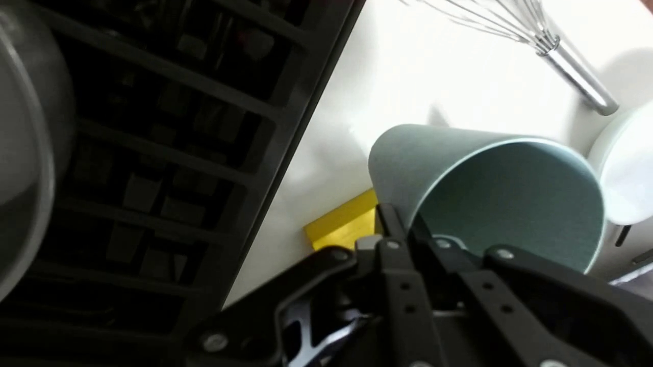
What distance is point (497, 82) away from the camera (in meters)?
0.33

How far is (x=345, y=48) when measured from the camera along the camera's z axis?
0.28m

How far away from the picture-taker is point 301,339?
0.10m

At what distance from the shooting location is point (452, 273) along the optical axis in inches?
4.13

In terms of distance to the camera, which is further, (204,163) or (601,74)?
(601,74)

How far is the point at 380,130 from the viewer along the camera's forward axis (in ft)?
1.05

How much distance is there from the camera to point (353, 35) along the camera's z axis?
0.921ft

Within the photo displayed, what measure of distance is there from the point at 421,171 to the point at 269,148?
13.3cm

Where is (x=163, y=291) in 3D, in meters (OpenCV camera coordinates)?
(-0.124, 0.080, 0.281)

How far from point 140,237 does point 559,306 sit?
287 mm

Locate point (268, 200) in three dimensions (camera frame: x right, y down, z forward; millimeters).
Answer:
(-51, 12, 310)

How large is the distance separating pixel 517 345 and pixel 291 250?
0.912ft

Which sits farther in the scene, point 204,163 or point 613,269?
point 613,269

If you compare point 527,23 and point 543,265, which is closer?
point 543,265

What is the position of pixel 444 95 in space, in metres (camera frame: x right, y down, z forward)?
(0.099, -0.078, 0.320)

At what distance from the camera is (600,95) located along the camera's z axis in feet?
1.10

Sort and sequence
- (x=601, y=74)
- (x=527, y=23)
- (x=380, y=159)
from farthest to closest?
1. (x=601, y=74)
2. (x=527, y=23)
3. (x=380, y=159)

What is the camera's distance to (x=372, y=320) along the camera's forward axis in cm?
9.6

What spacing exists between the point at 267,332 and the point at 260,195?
0.623 feet

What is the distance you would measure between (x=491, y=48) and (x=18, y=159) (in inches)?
13.50

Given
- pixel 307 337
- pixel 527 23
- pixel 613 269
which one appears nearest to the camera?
pixel 307 337

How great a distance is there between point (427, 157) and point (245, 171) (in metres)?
0.14

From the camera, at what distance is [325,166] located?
1.047 ft
